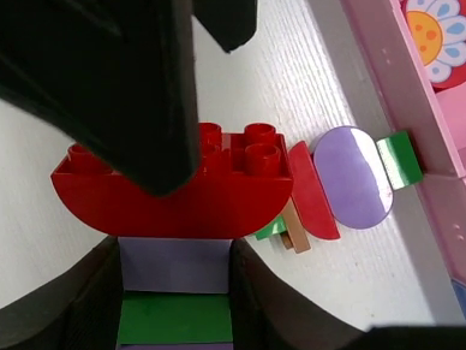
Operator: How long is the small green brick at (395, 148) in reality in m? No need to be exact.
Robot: Roughly 0.03 m.
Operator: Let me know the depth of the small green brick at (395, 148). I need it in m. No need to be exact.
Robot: Roughly 0.28 m.
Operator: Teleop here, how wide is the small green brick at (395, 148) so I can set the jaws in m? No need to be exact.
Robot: Roughly 0.02 m.
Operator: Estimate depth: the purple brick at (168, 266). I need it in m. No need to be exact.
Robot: Roughly 0.14 m.
